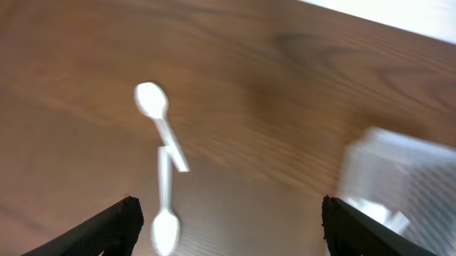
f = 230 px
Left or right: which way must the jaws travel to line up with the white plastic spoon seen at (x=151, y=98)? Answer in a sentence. I'd say left.
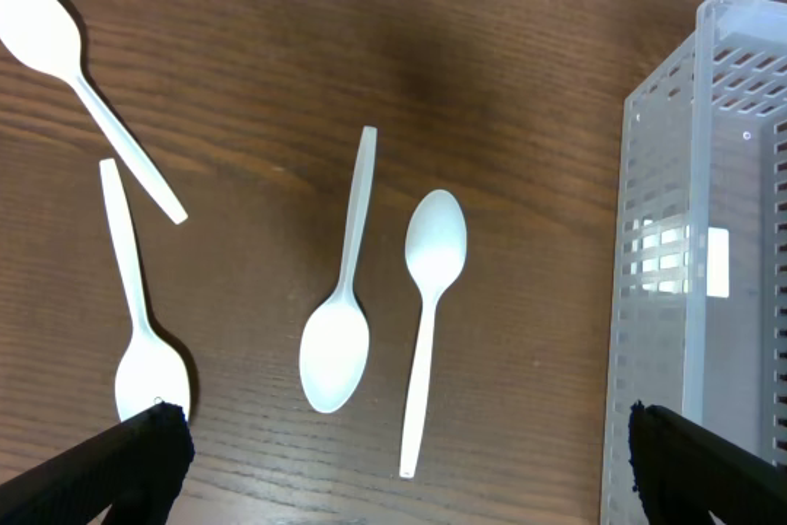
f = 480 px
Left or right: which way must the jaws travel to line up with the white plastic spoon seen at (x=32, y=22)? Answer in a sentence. I'd say left.
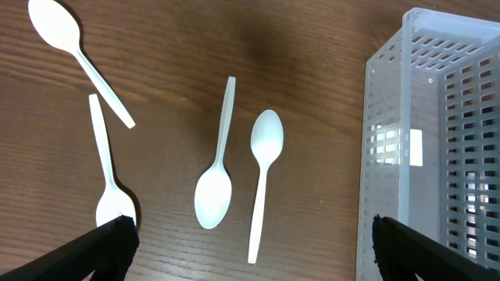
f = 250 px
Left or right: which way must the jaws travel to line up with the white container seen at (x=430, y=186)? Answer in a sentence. I'd say right.
